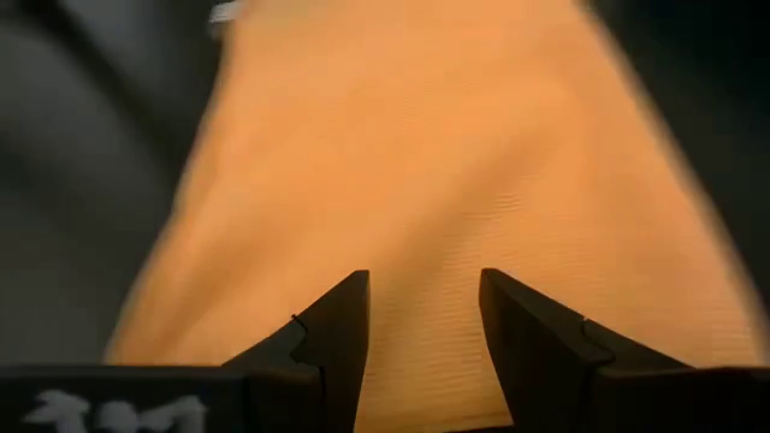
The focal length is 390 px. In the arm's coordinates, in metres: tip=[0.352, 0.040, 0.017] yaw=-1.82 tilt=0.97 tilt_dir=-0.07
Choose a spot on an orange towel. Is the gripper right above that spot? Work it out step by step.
Orange towel: at (434, 144)
Spot straight below the gripper: (432, 304)
Gap right in the image: about 0.006 m
Gap up in the image: about 0.067 m
Image right, in the arm's axes = (cos(yaw), sin(yaw)) = (cos(-1.82), sin(-1.82)) = (-0.247, -0.969)
Image up, in the arm's axes = (-sin(yaw), cos(yaw)) = (0.969, -0.247)
Move = gap right * image right + gap up * image up = 0.006 * (-0.247, -0.969) + 0.067 * (0.969, -0.247) = (0.063, -0.022) m
Goal = tip + move = (0.352, 0.040) + (0.063, -0.022) = (0.415, 0.018) m
Distance to move = sqrt(0.063^2 + (-0.022)^2) = 0.067 m
Lined up (within 0.02 m)? 0.067 >= 0.02, so no
